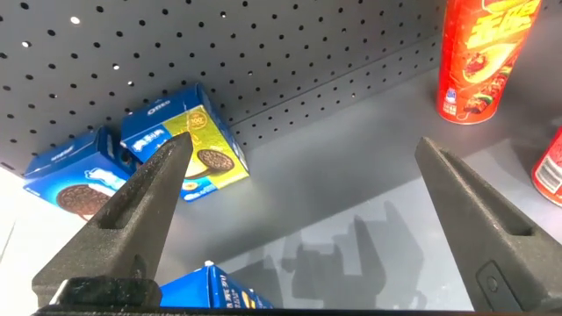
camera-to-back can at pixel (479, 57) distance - 29 cm.
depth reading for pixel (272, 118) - 42 cm.
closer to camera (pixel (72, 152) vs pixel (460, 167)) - Pixel (460, 167).
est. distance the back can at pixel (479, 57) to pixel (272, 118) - 26 cm.
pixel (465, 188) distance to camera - 9 cm.
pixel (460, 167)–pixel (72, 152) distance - 39 cm.
